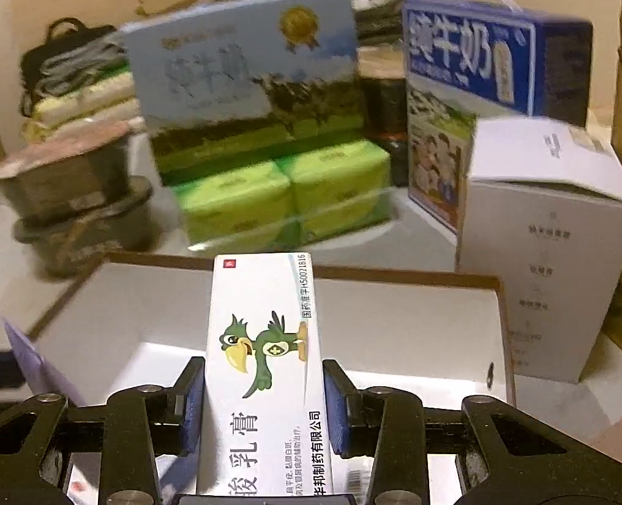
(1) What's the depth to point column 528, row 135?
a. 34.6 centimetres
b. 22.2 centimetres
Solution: a
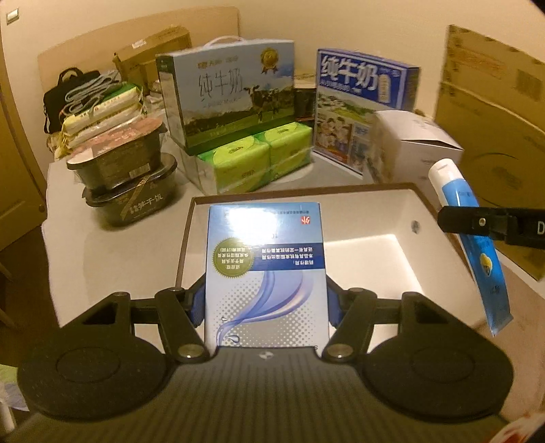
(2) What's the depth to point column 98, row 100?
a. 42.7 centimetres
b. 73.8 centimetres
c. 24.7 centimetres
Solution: b
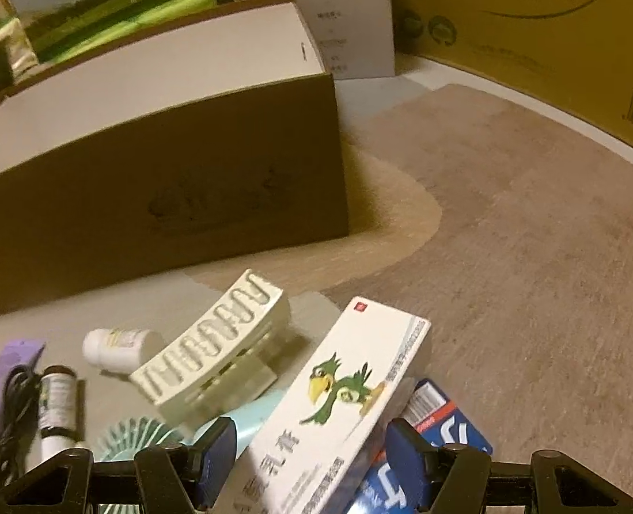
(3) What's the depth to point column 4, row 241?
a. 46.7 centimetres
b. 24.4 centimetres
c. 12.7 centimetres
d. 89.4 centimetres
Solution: b
